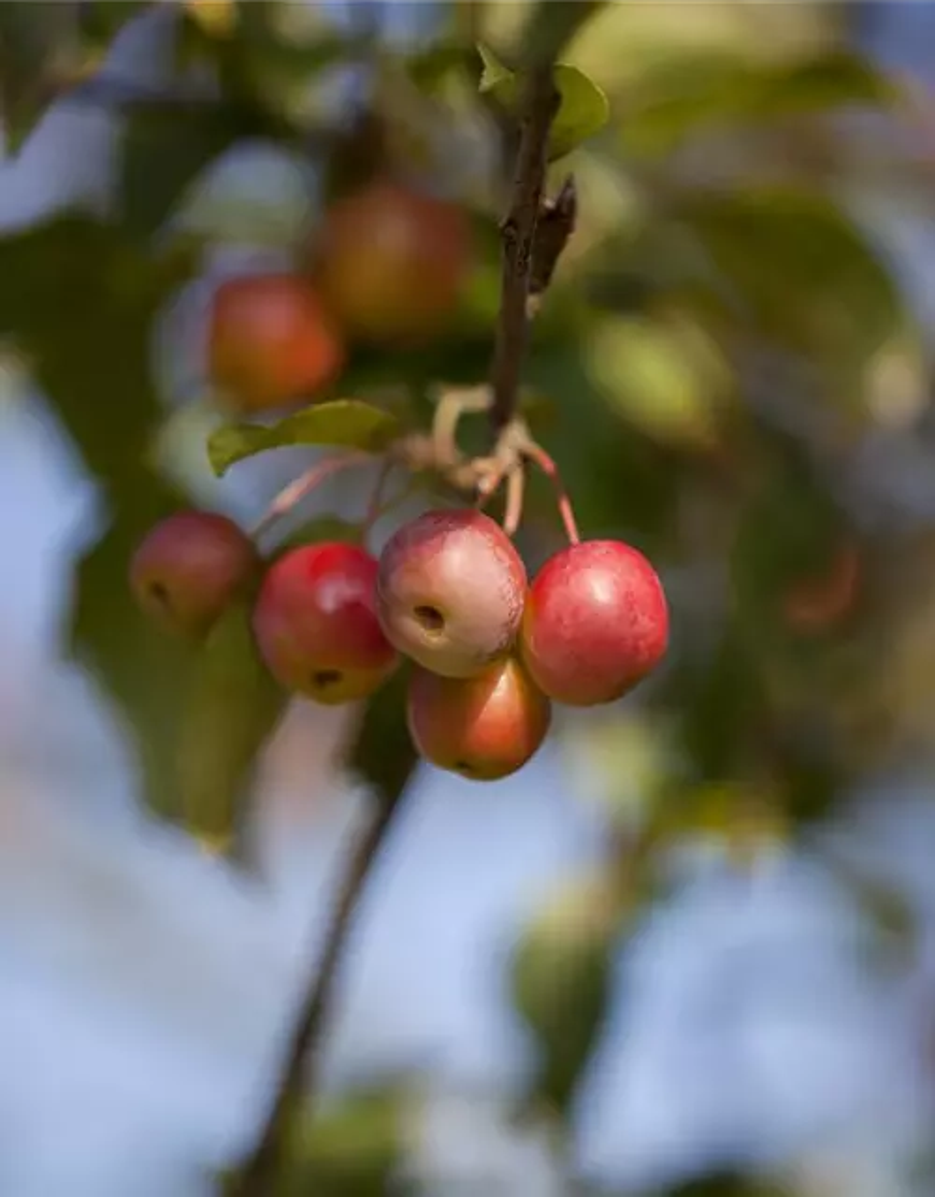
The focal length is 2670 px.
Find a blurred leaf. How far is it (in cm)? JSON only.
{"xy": [743, 94], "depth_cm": 52.4}
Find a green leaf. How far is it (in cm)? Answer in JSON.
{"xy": [131, 649], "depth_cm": 51.6}
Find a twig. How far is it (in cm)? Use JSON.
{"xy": [520, 245], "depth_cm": 36.1}
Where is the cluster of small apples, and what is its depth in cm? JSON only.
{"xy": [427, 625], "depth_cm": 37.3}
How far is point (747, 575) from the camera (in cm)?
56.2
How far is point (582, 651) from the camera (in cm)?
37.0
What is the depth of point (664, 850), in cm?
68.1
